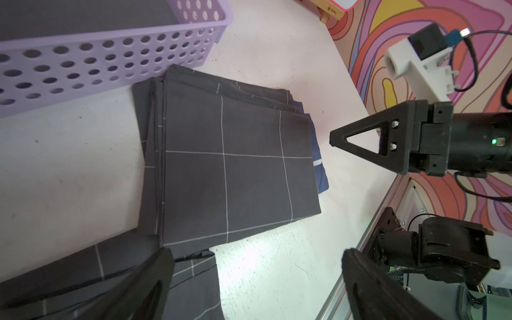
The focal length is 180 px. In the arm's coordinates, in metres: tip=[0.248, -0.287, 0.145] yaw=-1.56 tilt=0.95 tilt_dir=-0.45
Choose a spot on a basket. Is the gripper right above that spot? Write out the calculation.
Basket: pixel (56, 69)
Where the gripper would land: (198, 244)
Offset right in the picture: about -0.129 m
Offset up in the picture: about 0.119 m
Picture right, in the arm's axes = (cos(yaw), sin(yaw)) = (cos(-1.56), sin(-1.56)) = (0.011, -1.000)
Picture up, in the arm's axes = (-sin(yaw), cos(yaw)) = (1.000, 0.011)
Move = offset right * picture right + offset up * picture up = -0.129 * (0.011, -1.000) + 0.119 * (1.000, 0.011) = (0.118, 0.130) m
New position = tip + move = (0.248, -0.287) + (0.118, 0.130) = (0.366, -0.157) m
Length of the move = sqrt(0.118^2 + 0.130^2) = 0.176 m
Lined up (within 0.02 m)? 0.176 >= 0.02, so no
